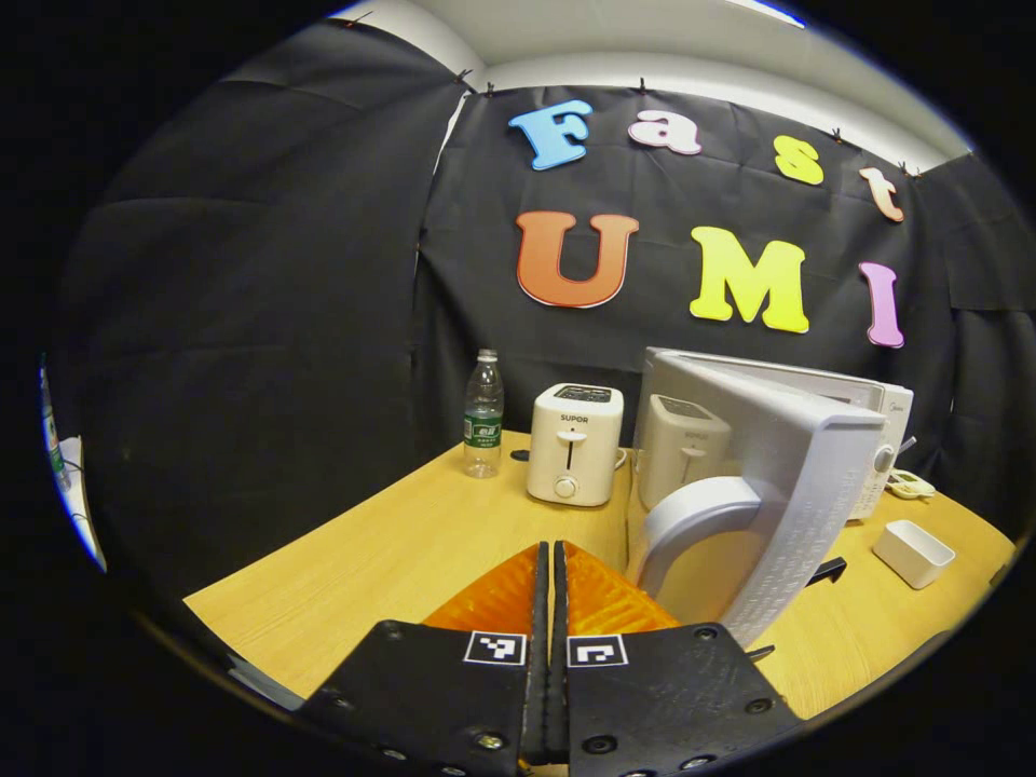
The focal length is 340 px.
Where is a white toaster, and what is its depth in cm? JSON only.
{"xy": [576, 417], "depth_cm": 43.4}
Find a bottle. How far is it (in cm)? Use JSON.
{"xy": [486, 381], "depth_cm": 50.8}
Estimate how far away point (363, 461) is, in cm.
73.8
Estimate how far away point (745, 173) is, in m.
0.706
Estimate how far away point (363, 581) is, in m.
0.238
